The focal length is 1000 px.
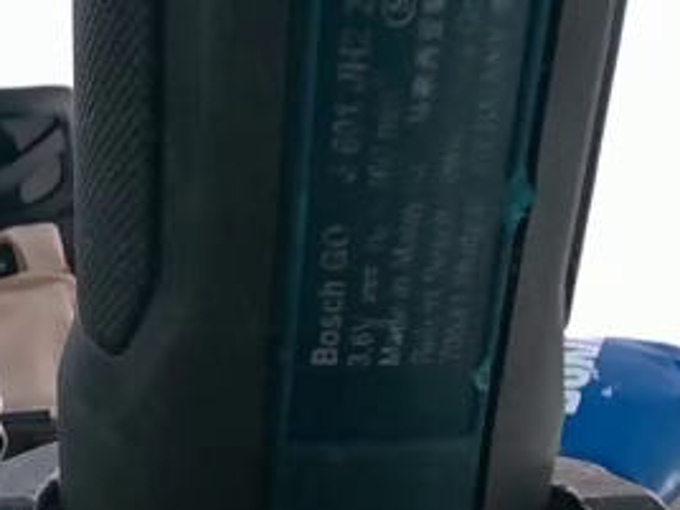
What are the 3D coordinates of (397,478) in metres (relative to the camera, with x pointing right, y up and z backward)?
(0.004, -0.014, -0.063)

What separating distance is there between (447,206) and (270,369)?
0.014 m

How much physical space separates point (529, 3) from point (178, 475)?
0.035 metres

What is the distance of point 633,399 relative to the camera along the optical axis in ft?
2.284

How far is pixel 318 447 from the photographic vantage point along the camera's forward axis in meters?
0.062

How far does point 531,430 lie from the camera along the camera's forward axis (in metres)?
0.068

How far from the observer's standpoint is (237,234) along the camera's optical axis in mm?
59

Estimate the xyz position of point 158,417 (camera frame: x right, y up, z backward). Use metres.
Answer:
(-0.011, -0.010, -0.063)

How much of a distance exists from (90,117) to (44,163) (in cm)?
101.5

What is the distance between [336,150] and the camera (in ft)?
0.192

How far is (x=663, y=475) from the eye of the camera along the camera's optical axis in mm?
676

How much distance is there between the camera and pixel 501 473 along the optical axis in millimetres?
67

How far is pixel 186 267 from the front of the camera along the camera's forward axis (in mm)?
60

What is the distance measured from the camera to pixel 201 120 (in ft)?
0.194

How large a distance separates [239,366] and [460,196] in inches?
0.65

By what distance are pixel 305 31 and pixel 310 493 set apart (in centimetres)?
2.8

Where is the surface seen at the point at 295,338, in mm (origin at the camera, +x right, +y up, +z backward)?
(-3, -5, -60)
